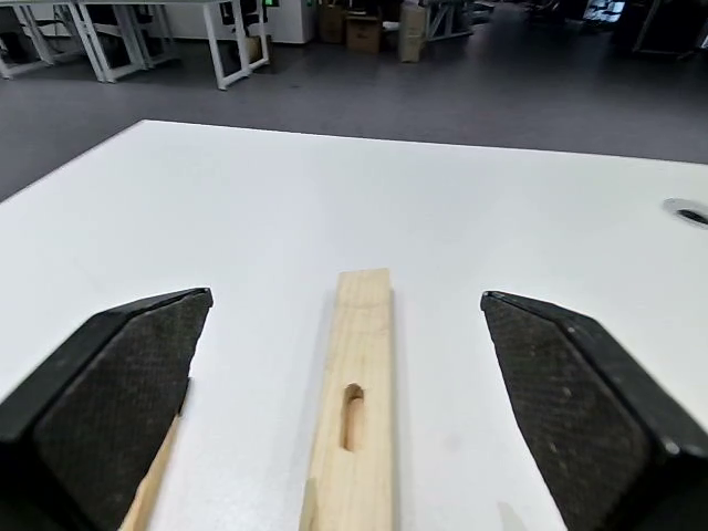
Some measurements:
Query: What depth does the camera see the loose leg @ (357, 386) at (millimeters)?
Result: Approximately 179 mm.
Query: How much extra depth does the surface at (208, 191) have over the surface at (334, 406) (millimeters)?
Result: Approximately 216 mm.
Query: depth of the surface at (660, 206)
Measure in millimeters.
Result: Approximately 362 mm.
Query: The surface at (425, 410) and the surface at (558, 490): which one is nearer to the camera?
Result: The surface at (558, 490).
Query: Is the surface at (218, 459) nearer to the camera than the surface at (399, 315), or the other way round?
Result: The surface at (218, 459).
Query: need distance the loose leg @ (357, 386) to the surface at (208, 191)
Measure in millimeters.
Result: Approximately 310 mm.
